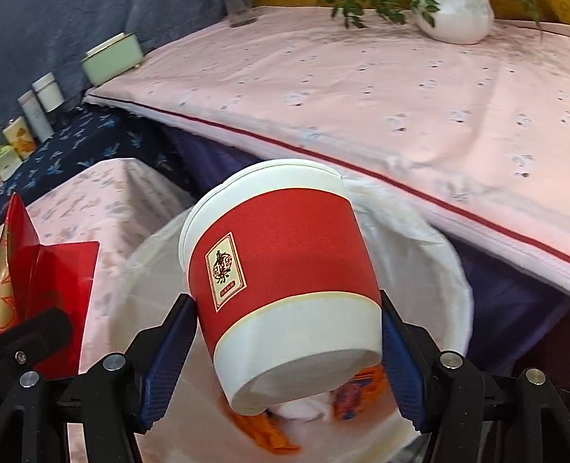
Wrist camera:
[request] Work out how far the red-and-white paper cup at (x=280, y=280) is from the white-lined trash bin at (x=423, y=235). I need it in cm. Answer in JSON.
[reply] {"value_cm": 14.6}
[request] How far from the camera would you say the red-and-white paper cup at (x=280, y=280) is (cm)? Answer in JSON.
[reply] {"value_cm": 9.1}
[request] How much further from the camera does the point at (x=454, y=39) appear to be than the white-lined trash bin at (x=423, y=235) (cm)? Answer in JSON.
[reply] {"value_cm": 21.6}
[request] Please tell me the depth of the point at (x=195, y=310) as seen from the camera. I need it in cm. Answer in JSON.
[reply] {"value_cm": 11.0}
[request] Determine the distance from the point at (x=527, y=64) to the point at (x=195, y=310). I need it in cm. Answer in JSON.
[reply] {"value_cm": 56.4}
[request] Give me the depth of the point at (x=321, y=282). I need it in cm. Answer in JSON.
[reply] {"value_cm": 9.1}
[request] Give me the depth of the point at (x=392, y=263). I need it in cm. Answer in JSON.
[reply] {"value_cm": 24.4}
